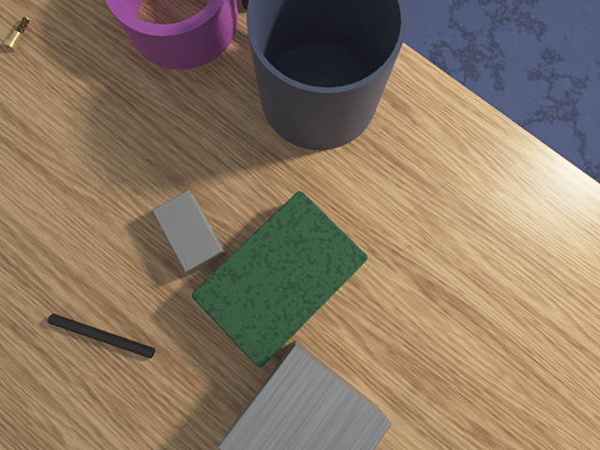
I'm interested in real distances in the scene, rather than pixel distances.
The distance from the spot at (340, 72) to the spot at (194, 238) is 0.178 m.
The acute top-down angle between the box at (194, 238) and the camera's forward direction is 31°.
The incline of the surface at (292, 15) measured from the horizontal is 90°.
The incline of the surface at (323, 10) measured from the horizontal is 90°.
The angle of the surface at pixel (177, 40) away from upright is 0°.
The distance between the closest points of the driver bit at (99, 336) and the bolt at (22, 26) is 0.219 m.
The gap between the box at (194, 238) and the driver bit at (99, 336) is 0.059 m.
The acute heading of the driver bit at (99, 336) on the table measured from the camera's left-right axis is 18°.
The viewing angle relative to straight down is 10°.
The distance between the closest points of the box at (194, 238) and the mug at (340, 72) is 0.082 m.
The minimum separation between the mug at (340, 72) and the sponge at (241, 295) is 0.042 m.
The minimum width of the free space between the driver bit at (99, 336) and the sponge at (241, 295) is 0.048 m.
